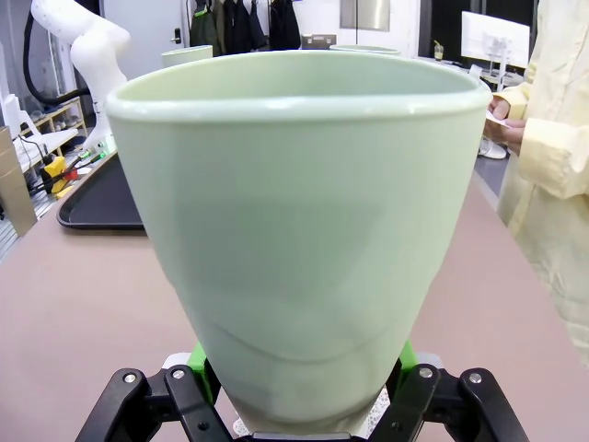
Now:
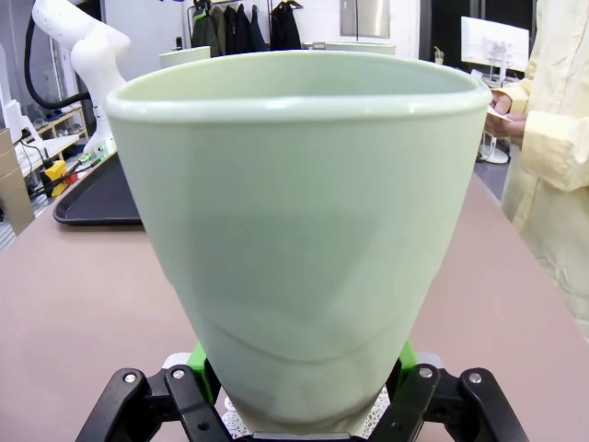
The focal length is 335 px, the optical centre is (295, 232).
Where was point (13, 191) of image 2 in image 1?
[13, 190]
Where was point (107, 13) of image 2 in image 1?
[105, 6]
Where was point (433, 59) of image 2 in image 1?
[432, 53]
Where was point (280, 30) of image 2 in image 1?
[279, 22]
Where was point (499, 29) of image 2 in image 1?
[500, 25]
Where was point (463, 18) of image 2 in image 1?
[464, 13]
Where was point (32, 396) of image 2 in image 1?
[45, 402]
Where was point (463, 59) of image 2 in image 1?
[463, 54]
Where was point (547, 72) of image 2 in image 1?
[546, 77]
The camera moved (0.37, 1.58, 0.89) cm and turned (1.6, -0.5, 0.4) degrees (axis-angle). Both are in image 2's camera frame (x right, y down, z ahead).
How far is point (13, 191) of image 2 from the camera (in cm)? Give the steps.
Same point in image 1: (13, 190)
Lens distortion: too large to triangulate
Estimated depth: about 53.7 cm
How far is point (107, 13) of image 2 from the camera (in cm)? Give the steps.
Same point in image 1: (105, 6)
Lens distortion: too large to triangulate
Estimated depth: about 326.4 cm
